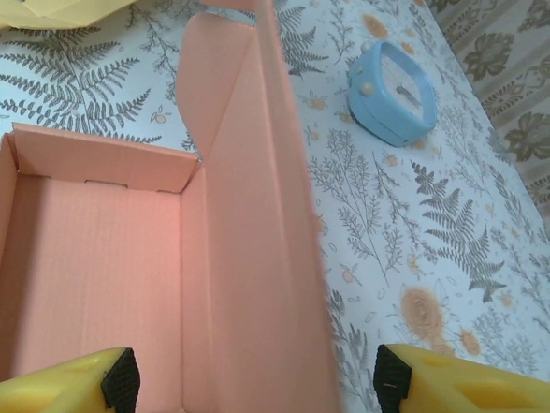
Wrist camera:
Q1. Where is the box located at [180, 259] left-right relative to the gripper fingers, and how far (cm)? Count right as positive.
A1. -4.7

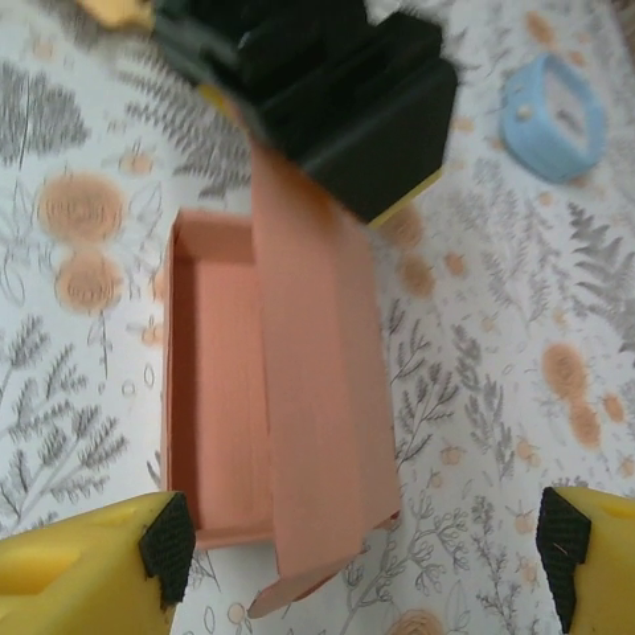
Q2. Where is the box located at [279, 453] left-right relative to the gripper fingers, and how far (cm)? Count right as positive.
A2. -2.3

